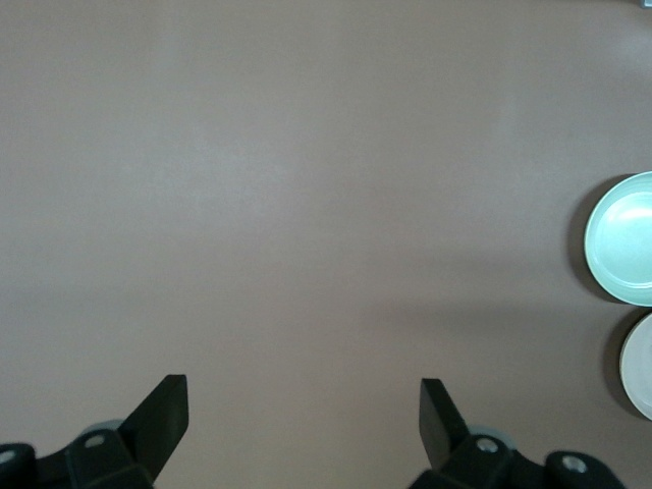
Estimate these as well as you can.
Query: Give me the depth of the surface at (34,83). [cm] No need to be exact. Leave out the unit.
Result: 61
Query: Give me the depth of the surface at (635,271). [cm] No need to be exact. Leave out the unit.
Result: 59
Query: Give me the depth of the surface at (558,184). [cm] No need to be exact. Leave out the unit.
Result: 59
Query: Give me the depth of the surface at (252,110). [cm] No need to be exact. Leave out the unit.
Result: 60
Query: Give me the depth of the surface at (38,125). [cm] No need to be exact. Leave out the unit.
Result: 61
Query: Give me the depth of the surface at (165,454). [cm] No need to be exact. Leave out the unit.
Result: 13
